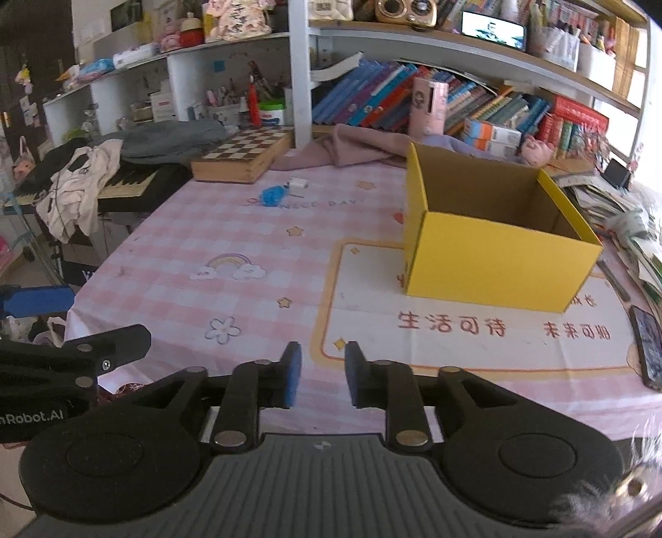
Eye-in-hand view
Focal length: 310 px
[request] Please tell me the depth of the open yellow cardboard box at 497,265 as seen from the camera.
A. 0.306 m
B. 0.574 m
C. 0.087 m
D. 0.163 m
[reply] A
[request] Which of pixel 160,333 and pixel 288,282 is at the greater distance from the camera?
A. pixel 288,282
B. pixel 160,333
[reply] A
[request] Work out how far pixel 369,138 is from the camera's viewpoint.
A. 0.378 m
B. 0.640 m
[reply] B
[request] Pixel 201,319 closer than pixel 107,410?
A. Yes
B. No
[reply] B
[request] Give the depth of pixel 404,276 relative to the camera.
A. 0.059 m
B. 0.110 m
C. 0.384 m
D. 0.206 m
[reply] C
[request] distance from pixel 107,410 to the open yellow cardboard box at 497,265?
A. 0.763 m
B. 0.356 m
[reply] B
